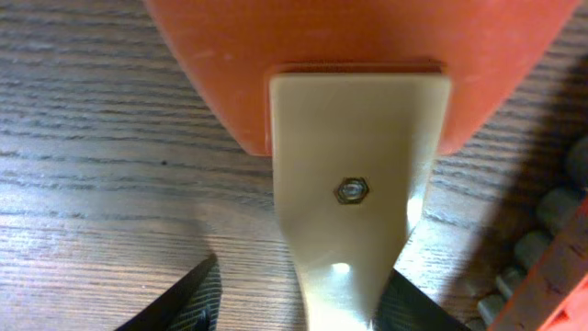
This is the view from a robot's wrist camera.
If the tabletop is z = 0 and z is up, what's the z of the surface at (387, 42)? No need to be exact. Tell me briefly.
It's 15mm up.

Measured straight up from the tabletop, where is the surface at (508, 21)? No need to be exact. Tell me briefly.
Its height is 15mm.

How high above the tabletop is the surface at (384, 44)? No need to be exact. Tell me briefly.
Its height is 15mm.

